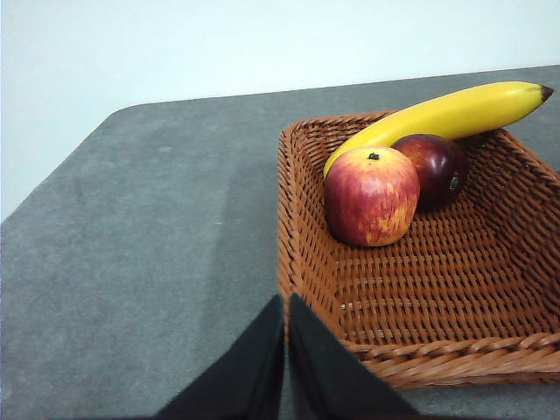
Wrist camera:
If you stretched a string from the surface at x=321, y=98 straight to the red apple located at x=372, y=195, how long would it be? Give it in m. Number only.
0.424
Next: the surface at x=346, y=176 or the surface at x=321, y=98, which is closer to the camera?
surface at x=346, y=176
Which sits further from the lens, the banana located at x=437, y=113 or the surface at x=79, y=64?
surface at x=79, y=64
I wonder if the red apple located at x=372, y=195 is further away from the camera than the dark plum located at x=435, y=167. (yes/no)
no
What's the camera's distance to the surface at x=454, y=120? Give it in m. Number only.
0.340
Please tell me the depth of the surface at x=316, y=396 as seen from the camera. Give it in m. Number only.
0.075
